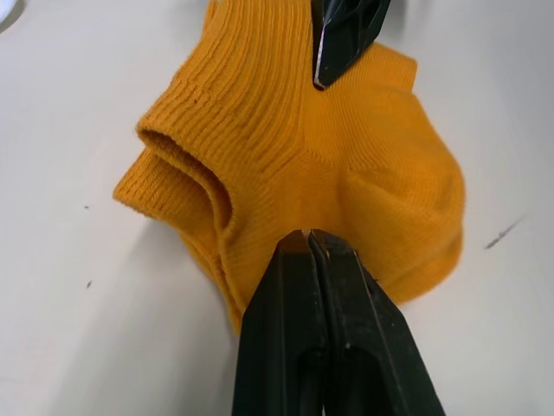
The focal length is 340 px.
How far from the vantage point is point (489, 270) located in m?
0.106

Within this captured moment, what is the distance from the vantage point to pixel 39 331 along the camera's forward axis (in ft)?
0.327

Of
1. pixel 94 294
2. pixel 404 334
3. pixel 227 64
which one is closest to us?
pixel 404 334

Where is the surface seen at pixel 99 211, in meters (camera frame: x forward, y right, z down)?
(0.120, -0.061, 0.002)

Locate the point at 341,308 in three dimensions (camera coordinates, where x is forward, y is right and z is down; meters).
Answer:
(0.062, 0.012, 0.018)

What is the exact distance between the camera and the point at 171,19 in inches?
7.01

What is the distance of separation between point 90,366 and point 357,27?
0.139 m

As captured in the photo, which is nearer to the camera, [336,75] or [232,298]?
[232,298]

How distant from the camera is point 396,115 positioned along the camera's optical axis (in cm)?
11.5

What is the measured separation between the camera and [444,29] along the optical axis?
171 millimetres

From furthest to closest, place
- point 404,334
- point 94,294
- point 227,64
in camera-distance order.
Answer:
point 94,294
point 227,64
point 404,334

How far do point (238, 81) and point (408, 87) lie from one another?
76 millimetres

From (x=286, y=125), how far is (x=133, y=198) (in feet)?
0.172

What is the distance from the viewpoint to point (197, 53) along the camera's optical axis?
0.079 meters

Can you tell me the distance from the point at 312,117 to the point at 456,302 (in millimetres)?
72

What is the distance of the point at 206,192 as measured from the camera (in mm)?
80

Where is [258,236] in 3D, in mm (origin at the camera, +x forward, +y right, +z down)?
(89, -4, 7)

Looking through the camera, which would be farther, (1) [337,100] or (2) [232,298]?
(1) [337,100]

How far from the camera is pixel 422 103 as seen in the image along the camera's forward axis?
5.72 inches

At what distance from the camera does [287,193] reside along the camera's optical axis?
0.327ft

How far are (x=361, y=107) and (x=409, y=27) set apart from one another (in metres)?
0.087

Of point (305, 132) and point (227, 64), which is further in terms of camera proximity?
point (305, 132)

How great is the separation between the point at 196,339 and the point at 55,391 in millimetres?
39
